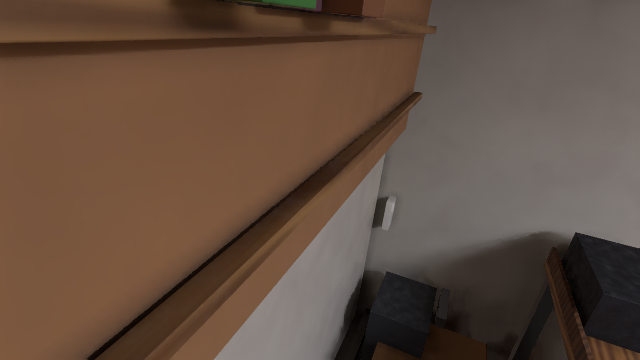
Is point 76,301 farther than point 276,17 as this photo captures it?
No

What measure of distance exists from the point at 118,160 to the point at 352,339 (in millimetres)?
2500

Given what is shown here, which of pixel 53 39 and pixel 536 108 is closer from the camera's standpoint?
pixel 53 39

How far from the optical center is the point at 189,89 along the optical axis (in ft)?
1.16

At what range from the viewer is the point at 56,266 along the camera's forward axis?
27.2 cm

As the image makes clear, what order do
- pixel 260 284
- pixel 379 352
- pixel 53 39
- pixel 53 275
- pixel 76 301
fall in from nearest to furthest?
pixel 53 39 < pixel 53 275 < pixel 76 301 < pixel 260 284 < pixel 379 352

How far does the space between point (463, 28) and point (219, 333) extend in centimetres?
180.1

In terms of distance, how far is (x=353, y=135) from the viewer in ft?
3.13

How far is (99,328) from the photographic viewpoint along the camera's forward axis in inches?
12.78

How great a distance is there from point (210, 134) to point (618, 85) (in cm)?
194.3

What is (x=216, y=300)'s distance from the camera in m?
0.41

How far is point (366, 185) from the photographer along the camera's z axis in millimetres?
1878

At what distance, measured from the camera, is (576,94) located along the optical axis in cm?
167.2

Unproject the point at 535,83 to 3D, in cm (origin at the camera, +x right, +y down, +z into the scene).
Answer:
(105.6, -47.3, 172.2)

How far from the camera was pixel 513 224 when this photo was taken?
6.577 feet

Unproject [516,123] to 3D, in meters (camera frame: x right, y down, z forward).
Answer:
(1.016, -0.292, 1.816)

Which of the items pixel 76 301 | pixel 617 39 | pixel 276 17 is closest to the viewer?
pixel 76 301

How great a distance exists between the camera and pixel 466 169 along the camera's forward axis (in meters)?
2.00

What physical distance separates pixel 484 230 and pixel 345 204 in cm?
102.8

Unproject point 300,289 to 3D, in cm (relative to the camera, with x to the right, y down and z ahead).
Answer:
(-7.0, 39.3, 126.2)

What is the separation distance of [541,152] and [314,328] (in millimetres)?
1447

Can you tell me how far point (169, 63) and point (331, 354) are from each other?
7.282 ft
